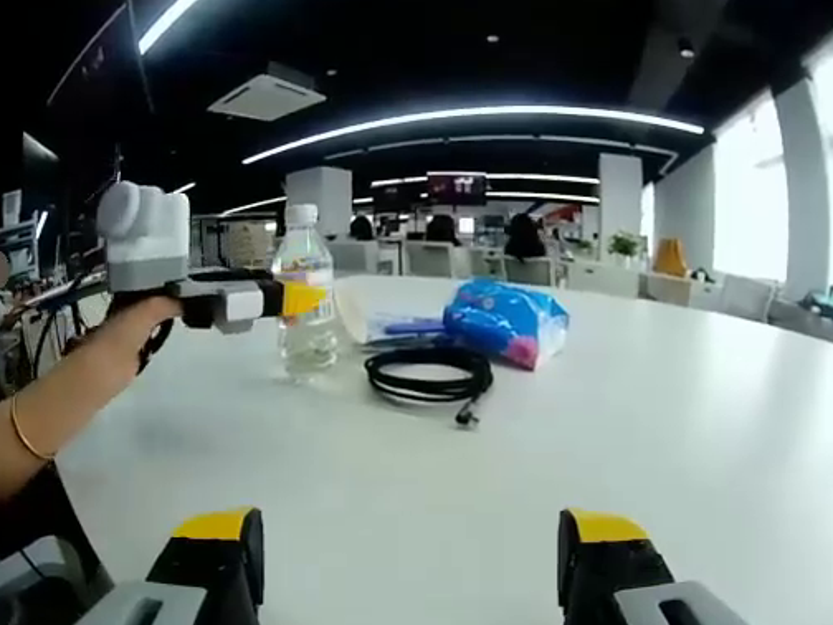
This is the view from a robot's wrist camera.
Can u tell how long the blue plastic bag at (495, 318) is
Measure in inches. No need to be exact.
6 in

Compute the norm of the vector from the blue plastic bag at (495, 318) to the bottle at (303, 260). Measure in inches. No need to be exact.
9 in

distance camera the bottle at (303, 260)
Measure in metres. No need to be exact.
0.30 m

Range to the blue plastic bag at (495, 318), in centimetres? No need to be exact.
41 cm

